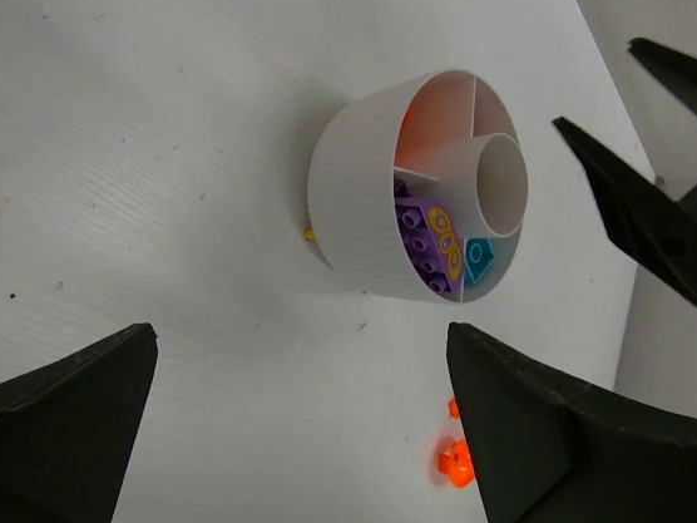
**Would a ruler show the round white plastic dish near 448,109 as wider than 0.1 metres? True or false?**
True

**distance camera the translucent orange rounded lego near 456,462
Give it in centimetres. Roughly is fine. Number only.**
45

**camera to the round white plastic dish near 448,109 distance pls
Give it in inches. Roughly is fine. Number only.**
12

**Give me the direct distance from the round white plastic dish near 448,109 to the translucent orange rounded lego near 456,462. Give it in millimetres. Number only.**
313

